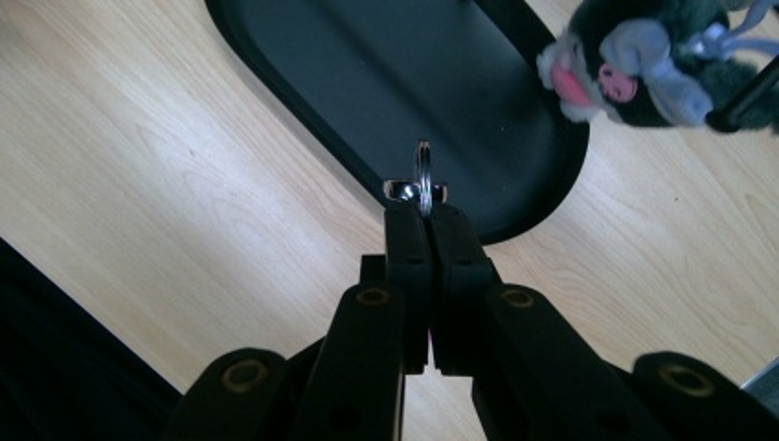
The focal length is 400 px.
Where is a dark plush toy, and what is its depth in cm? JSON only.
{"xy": [640, 63], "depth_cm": 15.5}
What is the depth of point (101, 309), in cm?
31.5
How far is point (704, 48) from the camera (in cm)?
14.2
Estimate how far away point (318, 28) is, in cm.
27.9
